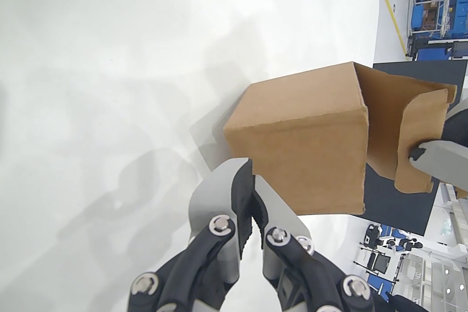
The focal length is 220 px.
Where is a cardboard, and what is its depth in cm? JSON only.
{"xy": [310, 130], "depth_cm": 12.3}
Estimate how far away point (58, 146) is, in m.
0.09
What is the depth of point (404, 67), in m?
0.88
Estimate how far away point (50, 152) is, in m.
0.09
